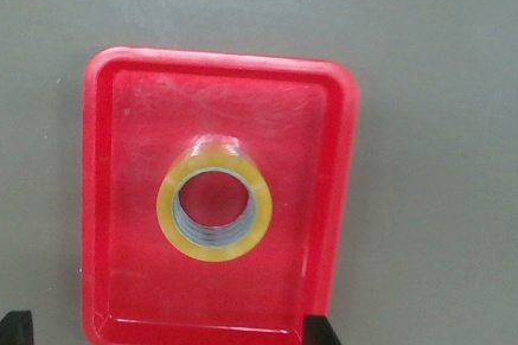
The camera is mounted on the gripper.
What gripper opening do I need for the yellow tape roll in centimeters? In reality, the yellow tape roll is 11.2 cm wide.
